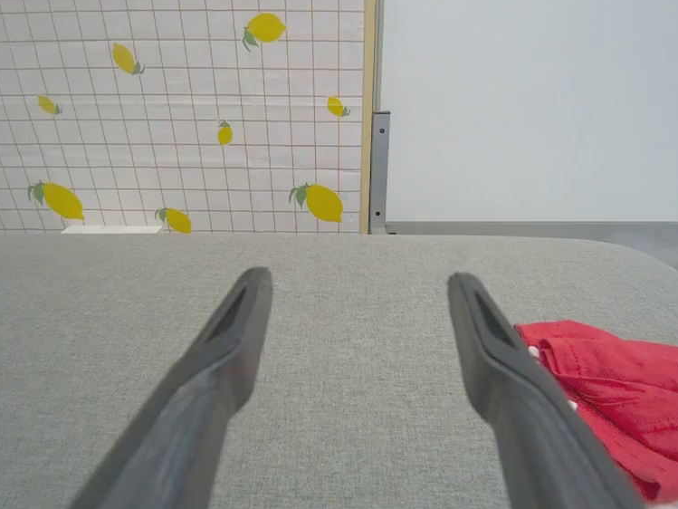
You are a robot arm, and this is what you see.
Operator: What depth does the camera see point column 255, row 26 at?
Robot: 83.8 cm
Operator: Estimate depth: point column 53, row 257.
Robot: 43.9 cm
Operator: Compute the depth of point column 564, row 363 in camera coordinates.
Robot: 26.6 cm
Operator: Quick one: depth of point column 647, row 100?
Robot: 101.6 cm
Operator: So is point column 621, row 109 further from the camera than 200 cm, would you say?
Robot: no
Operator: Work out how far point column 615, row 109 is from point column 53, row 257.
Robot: 114.9 cm
